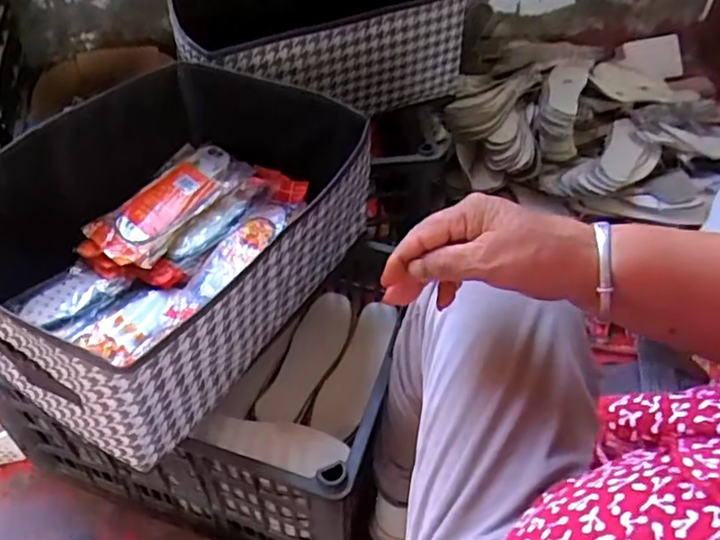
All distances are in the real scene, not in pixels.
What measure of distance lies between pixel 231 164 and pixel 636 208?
27.24 inches

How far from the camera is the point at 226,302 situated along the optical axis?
20.74 inches

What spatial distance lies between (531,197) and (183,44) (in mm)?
634

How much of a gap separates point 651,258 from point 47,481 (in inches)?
33.31

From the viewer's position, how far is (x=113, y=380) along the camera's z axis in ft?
1.563

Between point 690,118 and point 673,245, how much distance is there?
1031mm

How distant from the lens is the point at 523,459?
419 millimetres

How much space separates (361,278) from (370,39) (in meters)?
0.358

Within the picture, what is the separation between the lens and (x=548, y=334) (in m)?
0.480

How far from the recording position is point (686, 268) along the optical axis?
374 mm

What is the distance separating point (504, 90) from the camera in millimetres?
1175

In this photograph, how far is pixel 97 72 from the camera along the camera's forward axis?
1264 millimetres

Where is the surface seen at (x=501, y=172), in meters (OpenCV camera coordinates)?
(0.245, -0.170, 1.091)

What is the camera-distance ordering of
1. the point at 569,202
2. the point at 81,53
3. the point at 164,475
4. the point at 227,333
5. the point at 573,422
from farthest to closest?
the point at 81,53 → the point at 569,202 → the point at 164,475 → the point at 227,333 → the point at 573,422

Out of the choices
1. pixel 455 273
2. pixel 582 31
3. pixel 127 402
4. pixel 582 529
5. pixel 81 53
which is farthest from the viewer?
pixel 582 31

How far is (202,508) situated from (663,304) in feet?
2.051

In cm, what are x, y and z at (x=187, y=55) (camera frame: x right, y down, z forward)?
(-25.0, -31.0, 87.1)

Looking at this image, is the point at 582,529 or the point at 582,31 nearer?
the point at 582,529

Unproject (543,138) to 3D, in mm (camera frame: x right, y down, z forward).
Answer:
(329, -237, 1133)

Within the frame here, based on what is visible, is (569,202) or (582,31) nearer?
(569,202)

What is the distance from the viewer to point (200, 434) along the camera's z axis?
0.663 meters

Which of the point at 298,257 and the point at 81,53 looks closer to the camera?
the point at 298,257

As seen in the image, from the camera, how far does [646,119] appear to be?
47.10 inches
